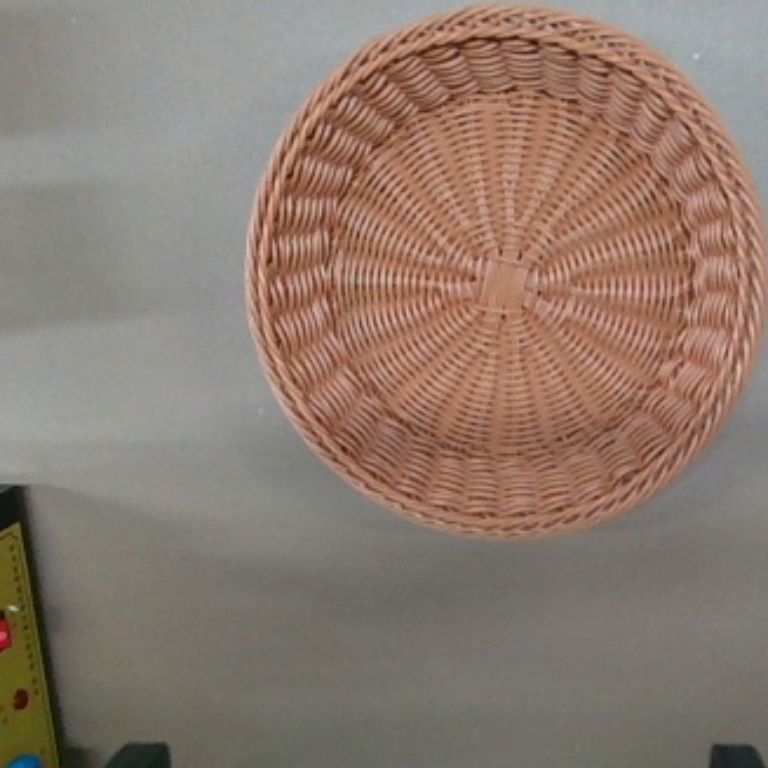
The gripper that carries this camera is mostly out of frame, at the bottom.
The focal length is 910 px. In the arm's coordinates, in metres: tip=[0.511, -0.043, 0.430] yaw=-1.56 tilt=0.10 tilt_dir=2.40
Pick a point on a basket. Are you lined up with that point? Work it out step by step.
Basket: pixel (508, 268)
Where the gripper would land: (539, 390)
Gap right in the image ≈ -0.018 m
Gap up in the image ≈ 0.075 m
Image right, in the arm's axes = (cos(yaw), sin(yaw)) = (cos(-1.56), sin(-1.56)) = (0.011, -1.000)
Image up, in the arm's axes = (-sin(yaw), cos(yaw)) = (1.000, 0.011)
Move = gap right · image right + gap up · image up = -0.018 · (0.011, -1.000) + 0.075 · (1.000, 0.011) = (0.075, 0.019) m
Goal = tip + move = (0.511, -0.043) + (0.075, 0.019) = (0.586, -0.024) m
Distance to move = √(0.075² + 0.019²) = 0.077 m
Lined up (within 0.02 m)? 0.077 ≥ 0.02, so no
